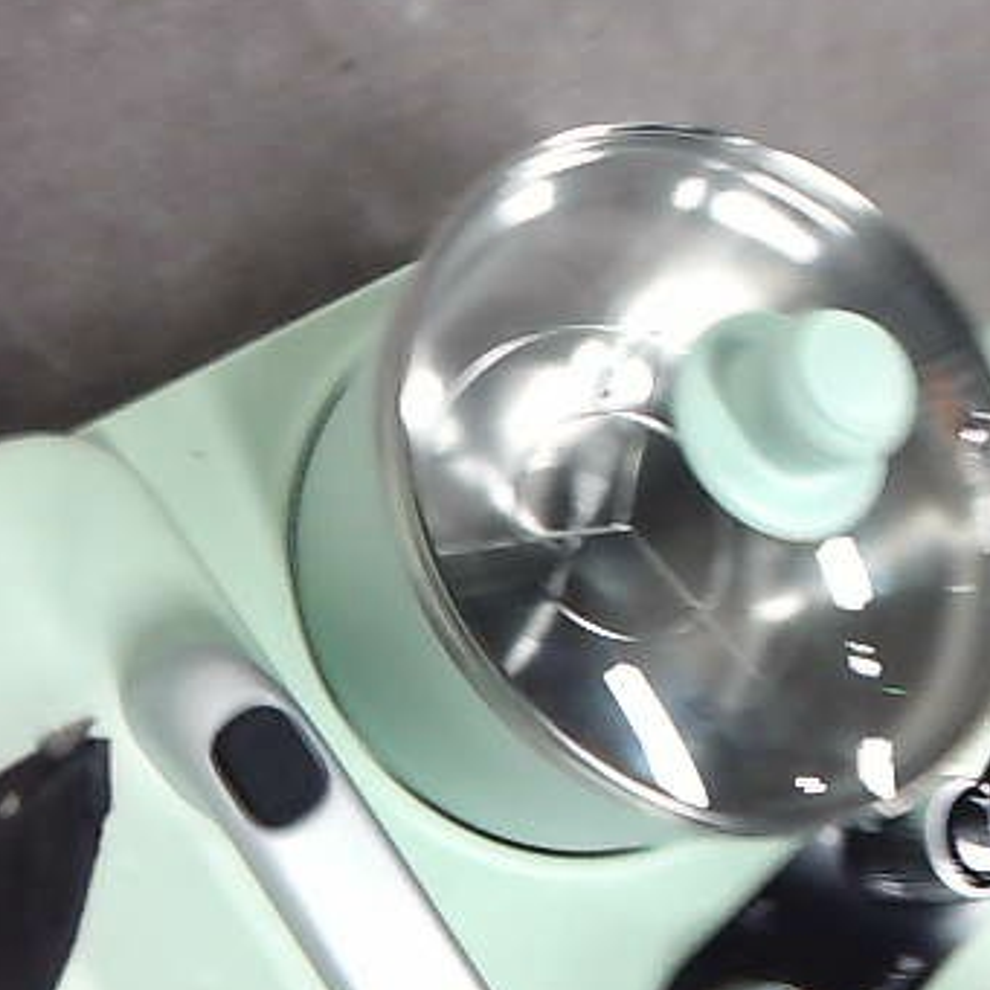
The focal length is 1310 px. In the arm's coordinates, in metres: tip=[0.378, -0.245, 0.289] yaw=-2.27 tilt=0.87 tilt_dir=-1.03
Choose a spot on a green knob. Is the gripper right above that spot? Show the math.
Green knob: pixel (794, 419)
Where the gripper would land: (302, 920)
Offset right in the picture ≈ 0.074 m
Offset up in the picture ≈ 0.084 m
Picture right, in the arm's axes = (cos(yaw), sin(yaw)) = (cos(-2.27), sin(-2.27)) = (-0.644, -0.765)
Picture up, in the arm's axes = (-sin(yaw), cos(yaw)) = (0.765, -0.644)
Move = offset right × picture right + offset up × picture up = 0.074 × (-0.644, -0.765) + 0.084 × (0.765, -0.644) = (0.017, -0.111) m
Target = tip + move = (0.378, -0.245) + (0.017, -0.111) = (0.395, -0.356) m
Distance to move = √(0.017² + (-0.111)²) = 0.112 m
Lined up (within 0.02 m)? 0.112 ≥ 0.02, so no
